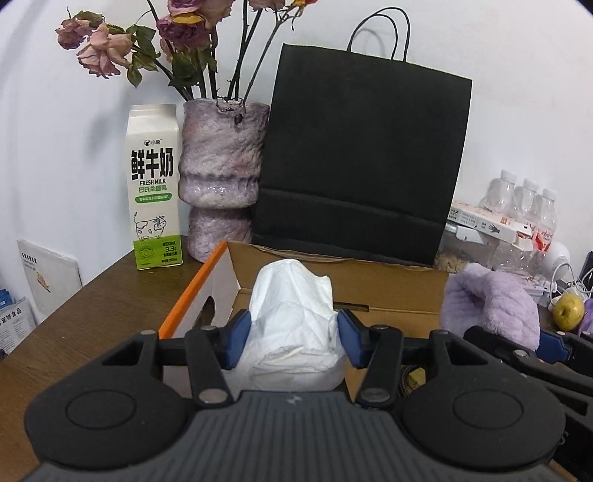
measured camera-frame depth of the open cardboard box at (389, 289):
34.4 cm
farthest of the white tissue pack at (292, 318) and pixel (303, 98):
pixel (303, 98)
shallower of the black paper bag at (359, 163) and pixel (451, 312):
pixel (451, 312)
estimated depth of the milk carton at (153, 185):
33.2 cm
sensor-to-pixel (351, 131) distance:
31.9 cm
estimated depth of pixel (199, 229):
39.6 cm
